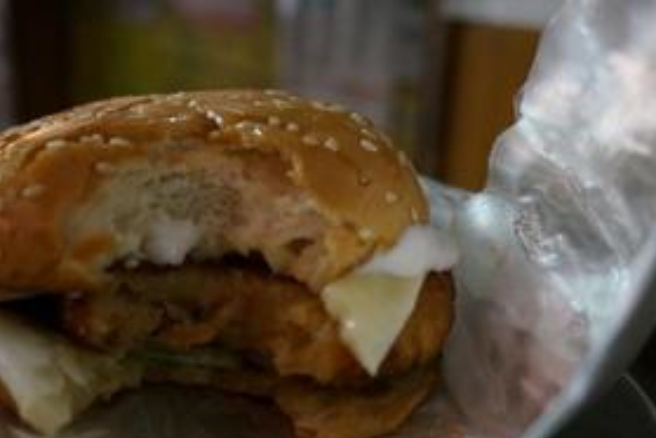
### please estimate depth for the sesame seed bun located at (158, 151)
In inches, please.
approximately 12.7 inches

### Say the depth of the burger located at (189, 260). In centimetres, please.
approximately 33.9 centimetres

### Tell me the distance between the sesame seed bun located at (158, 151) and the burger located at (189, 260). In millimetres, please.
approximately 26 millimetres

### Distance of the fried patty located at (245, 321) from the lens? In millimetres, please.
approximately 334 millimetres

